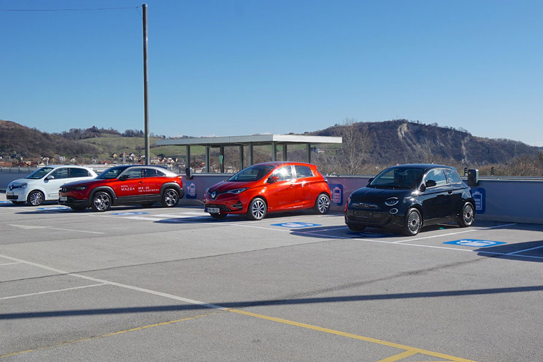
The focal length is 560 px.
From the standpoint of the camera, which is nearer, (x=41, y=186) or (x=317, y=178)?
(x=317, y=178)

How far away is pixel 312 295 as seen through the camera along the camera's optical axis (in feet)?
23.3

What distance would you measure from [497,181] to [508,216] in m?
1.16

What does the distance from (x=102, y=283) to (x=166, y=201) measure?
554 inches

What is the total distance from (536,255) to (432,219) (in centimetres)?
336

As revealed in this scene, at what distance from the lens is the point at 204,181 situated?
77.9ft

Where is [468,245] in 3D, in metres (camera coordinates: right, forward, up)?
(4.06, 11.51, -1.34)

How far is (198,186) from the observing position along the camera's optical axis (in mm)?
23906

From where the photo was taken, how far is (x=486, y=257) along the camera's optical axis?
1004 centimetres

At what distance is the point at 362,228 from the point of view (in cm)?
1388

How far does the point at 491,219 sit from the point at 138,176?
12.6m

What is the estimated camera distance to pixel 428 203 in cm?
1338

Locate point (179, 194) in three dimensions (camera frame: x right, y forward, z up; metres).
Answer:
(-3.65, 22.17, -0.54)

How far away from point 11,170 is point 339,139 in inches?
1000

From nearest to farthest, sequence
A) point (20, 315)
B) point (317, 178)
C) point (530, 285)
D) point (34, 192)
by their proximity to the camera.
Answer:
point (20, 315)
point (530, 285)
point (317, 178)
point (34, 192)

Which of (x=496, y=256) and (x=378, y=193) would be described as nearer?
(x=496, y=256)

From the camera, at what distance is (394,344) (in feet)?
16.9

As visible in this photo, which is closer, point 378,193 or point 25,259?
point 25,259

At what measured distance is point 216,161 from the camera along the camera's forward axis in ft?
233

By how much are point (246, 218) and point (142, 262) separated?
769 centimetres

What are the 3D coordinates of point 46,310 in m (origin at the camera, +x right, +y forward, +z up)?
(-2.55, 6.35, -1.47)

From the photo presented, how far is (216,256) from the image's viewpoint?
10172mm

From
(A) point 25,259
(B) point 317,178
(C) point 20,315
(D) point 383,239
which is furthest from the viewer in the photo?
(B) point 317,178
